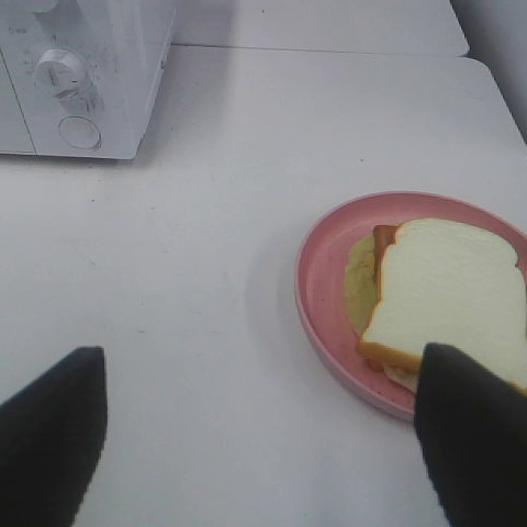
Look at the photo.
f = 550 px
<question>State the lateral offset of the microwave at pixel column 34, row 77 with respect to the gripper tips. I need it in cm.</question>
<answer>18 to the left</answer>
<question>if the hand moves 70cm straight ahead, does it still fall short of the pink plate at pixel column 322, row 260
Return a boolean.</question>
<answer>False</answer>
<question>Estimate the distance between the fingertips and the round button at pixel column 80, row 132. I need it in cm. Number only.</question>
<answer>43</answer>
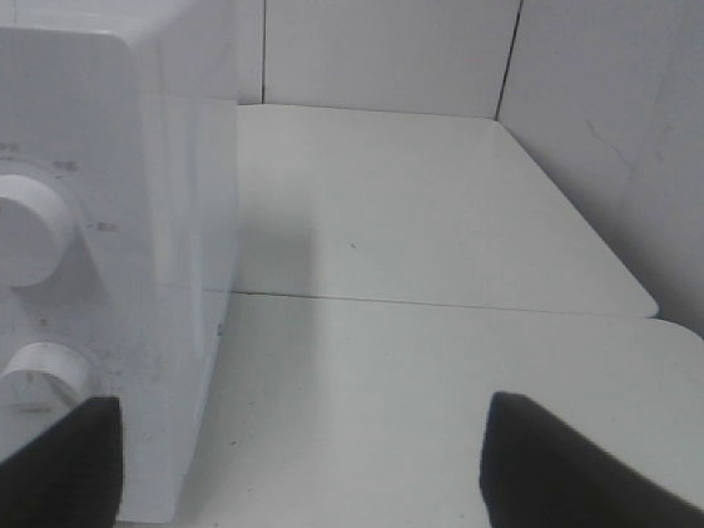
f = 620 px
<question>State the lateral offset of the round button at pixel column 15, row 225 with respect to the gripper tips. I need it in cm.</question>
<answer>10 to the left</answer>
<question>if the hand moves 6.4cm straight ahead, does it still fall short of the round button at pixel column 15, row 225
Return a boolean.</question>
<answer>True</answer>
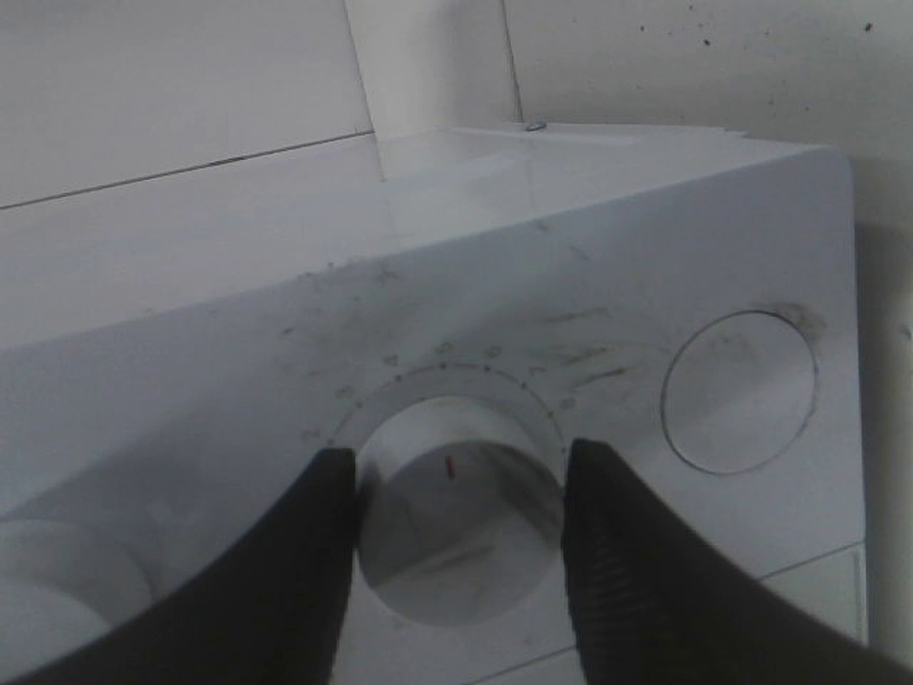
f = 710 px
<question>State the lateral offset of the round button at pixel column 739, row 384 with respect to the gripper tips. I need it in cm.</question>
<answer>6 to the right</answer>
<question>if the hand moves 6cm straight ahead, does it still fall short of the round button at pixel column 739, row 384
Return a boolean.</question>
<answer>False</answer>
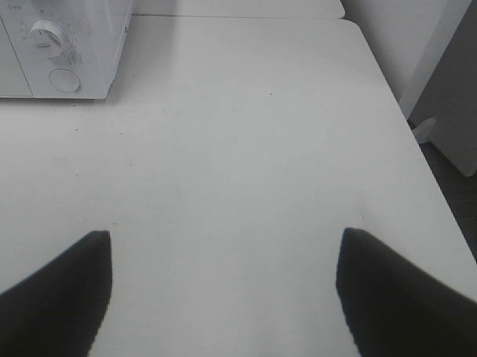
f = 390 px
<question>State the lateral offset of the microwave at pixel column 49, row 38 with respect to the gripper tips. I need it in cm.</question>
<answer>18 to the left</answer>
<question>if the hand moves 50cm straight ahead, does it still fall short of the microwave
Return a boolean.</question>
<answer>False</answer>
